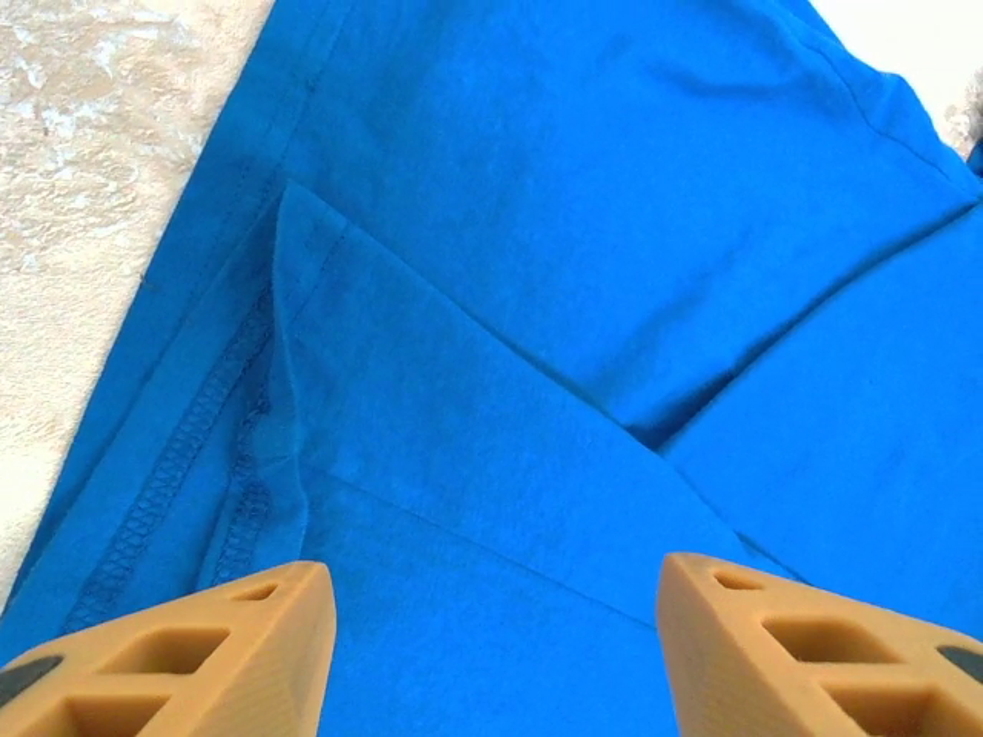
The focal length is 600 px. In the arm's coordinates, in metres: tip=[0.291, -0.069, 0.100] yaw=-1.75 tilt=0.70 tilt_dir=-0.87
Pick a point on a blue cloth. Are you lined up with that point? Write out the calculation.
Blue cloth: at (538, 298)
Spot straight below the gripper: (349, 503)
Offset right in the picture ≈ 0.060 m
Offset up in the picture ≈ 0.062 m
Picture right, in the arm's axes = (cos(yaw), sin(yaw)) = (cos(-1.75), sin(-1.75)) = (-0.178, -0.984)
Picture up, in the arm's axes = (-sin(yaw), cos(yaw)) = (0.984, -0.178)
Move = offset right * picture right + offset up * picture up = 0.060 * (-0.178, -0.984) + 0.062 * (0.984, -0.178) = (0.050, -0.070) m
New position = tip + move = (0.291, -0.069) + (0.050, -0.070) = (0.341, -0.139) m
Distance to move = sqrt(0.050^2 + (-0.070)^2) = 0.086 m
Lined up (within 0.02 m)? 0.086 >= 0.02, so no
